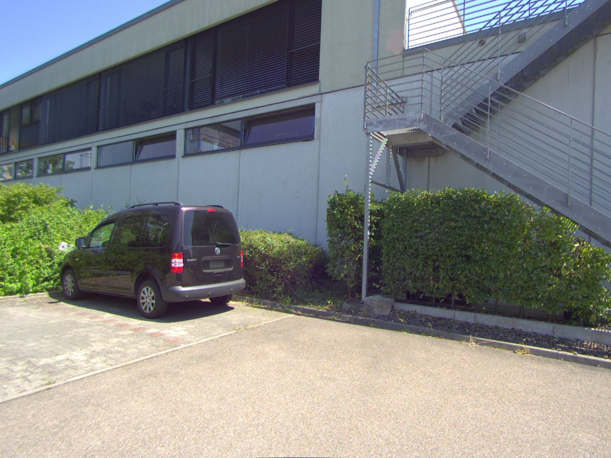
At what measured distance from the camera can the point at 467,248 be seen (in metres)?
5.83

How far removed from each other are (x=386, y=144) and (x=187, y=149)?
26.4 feet

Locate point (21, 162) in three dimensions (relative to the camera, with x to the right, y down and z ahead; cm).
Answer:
(-1624, -365, 2128)

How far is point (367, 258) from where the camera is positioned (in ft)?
23.8

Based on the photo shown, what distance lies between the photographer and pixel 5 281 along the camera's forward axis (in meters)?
7.49

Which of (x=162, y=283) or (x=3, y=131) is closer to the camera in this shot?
(x=162, y=283)

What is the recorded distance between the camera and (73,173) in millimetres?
16948

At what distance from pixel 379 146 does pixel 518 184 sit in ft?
13.1

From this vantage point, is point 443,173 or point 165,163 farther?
point 165,163

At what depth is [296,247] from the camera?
7.88m

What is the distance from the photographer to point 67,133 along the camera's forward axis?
58.5 ft

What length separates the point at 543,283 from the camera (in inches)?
210

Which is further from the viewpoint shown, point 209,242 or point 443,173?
point 443,173

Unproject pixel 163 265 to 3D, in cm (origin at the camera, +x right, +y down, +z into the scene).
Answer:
(-220, 54, 580)

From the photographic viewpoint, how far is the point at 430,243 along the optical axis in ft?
20.0

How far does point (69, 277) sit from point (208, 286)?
344cm

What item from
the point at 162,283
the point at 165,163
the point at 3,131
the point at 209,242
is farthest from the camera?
the point at 3,131

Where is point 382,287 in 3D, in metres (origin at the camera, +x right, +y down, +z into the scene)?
(1.36, 0.98, 6.60)

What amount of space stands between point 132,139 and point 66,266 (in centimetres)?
987

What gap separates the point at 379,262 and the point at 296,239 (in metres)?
2.21

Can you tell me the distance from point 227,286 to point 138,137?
38.6 feet

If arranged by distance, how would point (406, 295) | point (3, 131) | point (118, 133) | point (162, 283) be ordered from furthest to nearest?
point (3, 131), point (118, 133), point (406, 295), point (162, 283)

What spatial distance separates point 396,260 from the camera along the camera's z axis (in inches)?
252
